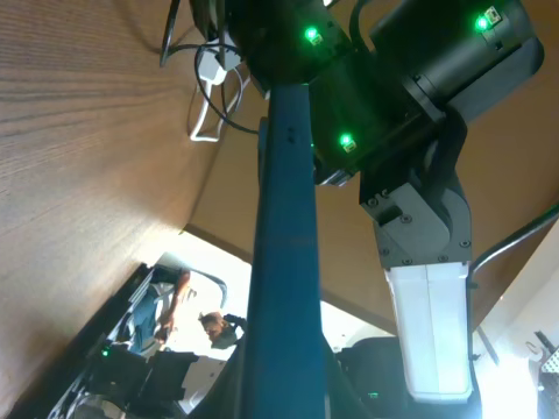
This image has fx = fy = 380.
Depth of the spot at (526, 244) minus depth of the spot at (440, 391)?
560 millimeters

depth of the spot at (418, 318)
295 millimeters

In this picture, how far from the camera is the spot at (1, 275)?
255 millimeters

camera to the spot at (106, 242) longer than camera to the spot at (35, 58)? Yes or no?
yes

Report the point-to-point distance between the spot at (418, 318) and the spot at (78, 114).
292 millimeters

